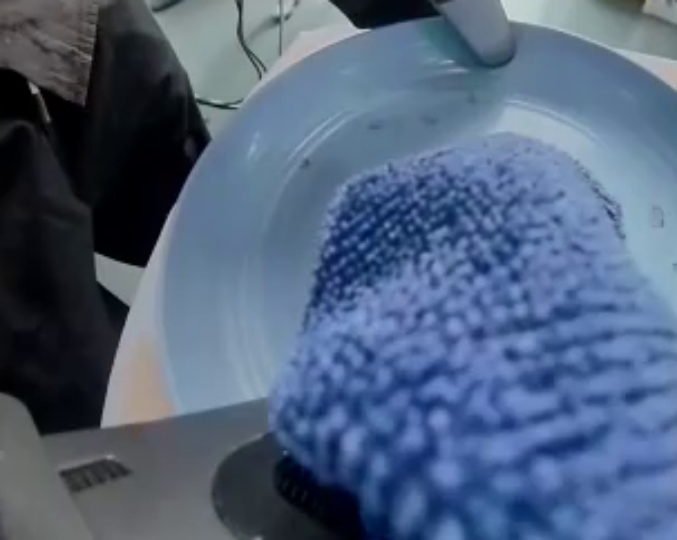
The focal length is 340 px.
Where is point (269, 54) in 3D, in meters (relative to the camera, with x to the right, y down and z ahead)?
(-0.404, -1.002, 1.527)

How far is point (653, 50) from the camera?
0.905 meters

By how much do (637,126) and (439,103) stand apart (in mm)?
86

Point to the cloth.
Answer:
[494, 364]

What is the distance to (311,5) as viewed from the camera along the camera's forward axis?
5.232 ft

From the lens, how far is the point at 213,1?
77.13 inches

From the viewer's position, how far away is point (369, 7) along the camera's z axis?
0.165m

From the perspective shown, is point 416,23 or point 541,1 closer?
point 416,23

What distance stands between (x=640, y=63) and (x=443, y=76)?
17.5cm

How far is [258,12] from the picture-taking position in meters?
1.713

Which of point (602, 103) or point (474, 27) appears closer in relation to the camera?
point (602, 103)

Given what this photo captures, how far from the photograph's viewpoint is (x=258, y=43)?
1.590m

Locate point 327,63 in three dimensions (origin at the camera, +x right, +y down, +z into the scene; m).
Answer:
(-0.010, -0.082, 0.127)

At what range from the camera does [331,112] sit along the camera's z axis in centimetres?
13.4

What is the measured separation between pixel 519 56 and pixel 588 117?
4.9 cm

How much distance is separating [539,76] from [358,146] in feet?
0.282

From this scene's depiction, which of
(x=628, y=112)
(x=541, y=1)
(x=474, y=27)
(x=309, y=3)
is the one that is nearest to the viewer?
(x=628, y=112)

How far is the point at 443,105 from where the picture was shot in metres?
0.125
